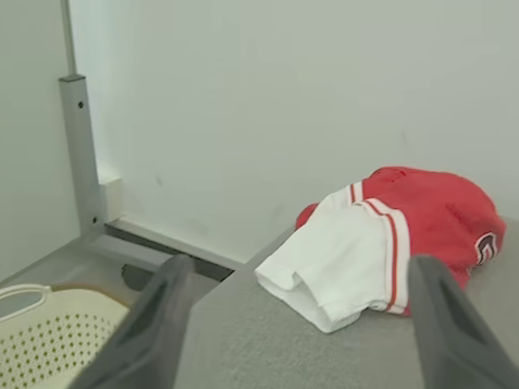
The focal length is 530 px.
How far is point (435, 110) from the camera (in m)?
0.73
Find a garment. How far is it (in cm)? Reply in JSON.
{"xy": [408, 213], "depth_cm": 42.9}
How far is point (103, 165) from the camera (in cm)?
106.7
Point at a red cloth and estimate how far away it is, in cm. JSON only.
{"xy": [457, 227], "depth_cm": 41.9}
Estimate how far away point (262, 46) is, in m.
0.81
